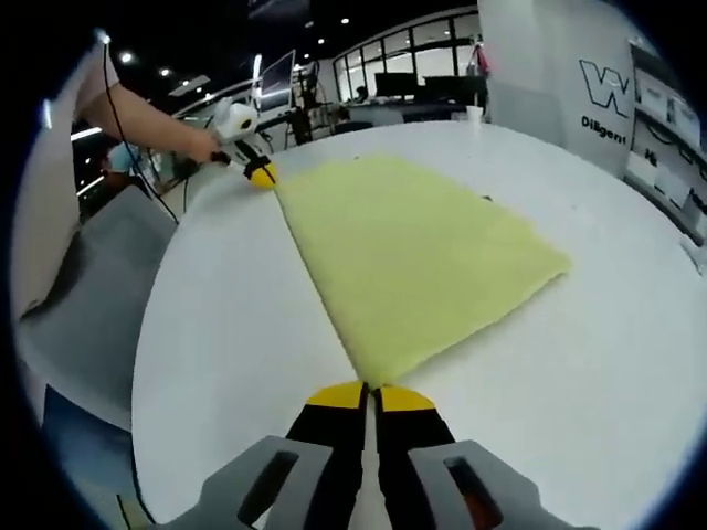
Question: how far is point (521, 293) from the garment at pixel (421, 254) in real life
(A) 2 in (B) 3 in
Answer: (B) 3 in

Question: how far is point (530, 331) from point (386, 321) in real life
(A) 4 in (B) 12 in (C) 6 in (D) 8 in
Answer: (A) 4 in

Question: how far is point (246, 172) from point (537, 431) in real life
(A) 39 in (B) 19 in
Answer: (B) 19 in

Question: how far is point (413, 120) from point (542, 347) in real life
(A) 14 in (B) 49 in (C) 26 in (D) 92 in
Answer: (D) 92 in

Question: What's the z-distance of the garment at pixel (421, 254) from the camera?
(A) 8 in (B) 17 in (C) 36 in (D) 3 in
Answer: (A) 8 in

